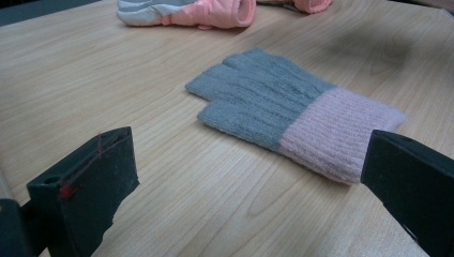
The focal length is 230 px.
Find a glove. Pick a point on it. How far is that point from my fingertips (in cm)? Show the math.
Where the fingertips would meet: pixel (246, 144), depth ≈ 11.4 cm
Glove: pixel (221, 13), depth ≈ 28.0 cm
Forward = object depth - fingertip depth = 28.0 - 11.4 = 16.6 cm
Right of the fingertips ≈ -1.7 cm
Down from the fingertips ≈ -14.7 cm
Total distance = √(forward² + right² + down²) = √(16.6² + (-1.7)² + (-14.7)²) = 22.2 cm
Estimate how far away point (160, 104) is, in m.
0.20
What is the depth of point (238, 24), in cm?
28.5
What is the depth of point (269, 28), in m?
0.31
